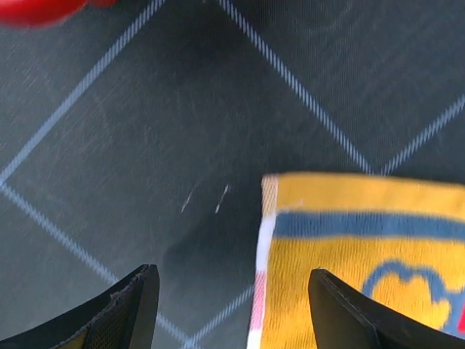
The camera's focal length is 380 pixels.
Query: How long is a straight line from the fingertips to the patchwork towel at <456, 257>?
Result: 0.098 m
